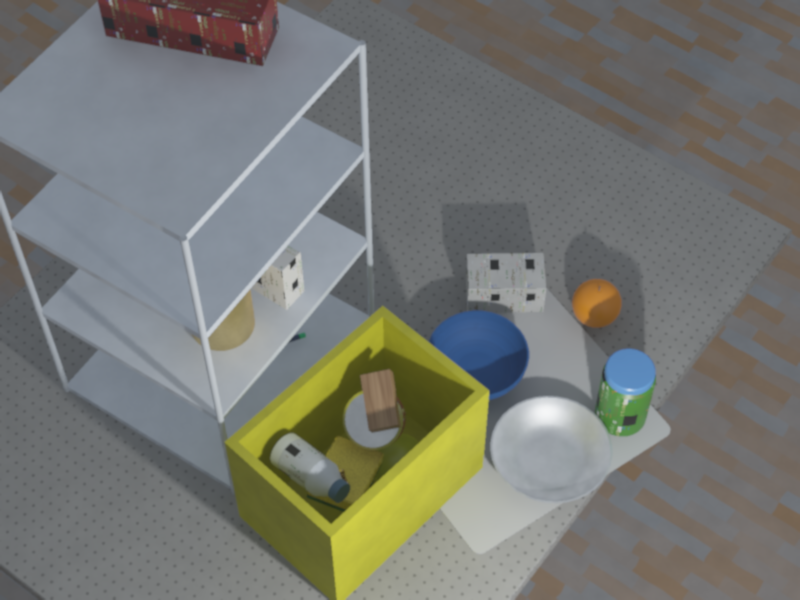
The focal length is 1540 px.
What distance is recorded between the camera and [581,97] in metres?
3.763

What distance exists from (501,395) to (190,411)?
18.29 inches

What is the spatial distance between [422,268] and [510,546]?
49.9 centimetres

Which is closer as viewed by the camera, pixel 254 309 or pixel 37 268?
pixel 254 309

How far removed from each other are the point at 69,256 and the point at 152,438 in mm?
412

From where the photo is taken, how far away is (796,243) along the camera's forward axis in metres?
3.512

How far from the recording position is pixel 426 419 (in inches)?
89.17

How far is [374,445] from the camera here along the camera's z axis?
7.021 feet

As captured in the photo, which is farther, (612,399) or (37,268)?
(37,268)

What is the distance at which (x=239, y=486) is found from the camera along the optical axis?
6.949 feet

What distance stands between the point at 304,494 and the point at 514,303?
44.8 centimetres

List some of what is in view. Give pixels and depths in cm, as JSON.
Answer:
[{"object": "jar", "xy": [625, 392], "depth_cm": 218.4}]

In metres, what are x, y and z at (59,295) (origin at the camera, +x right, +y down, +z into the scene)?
(-0.481, -0.006, 2.178)

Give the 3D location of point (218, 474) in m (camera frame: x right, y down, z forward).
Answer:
(-0.264, 0.254, 2.246)

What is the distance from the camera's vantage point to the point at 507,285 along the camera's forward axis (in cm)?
236.3

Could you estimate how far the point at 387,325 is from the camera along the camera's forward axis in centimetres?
215.4

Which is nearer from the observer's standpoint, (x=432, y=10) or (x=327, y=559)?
(x=327, y=559)

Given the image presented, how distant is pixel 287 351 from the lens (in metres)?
2.365
